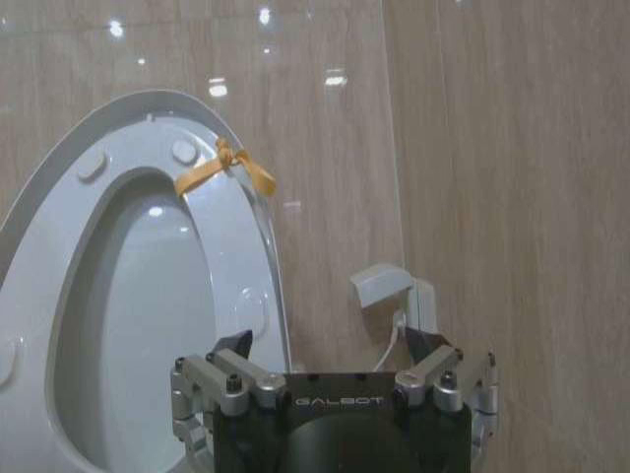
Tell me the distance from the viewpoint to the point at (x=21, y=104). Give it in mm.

702

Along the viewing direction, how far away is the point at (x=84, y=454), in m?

0.386

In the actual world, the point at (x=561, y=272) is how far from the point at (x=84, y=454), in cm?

60.2

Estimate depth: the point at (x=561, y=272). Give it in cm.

37.7

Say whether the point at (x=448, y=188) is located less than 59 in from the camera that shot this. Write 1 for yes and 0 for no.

1

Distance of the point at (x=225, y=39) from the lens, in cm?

75.3

